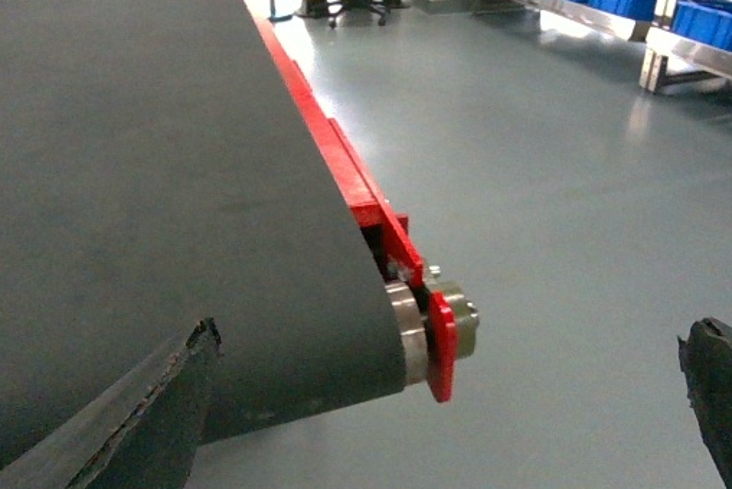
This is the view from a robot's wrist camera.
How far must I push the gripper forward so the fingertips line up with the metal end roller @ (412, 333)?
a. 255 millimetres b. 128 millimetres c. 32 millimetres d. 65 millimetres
a.
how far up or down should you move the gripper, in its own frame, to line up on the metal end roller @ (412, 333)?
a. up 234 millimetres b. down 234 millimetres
b.
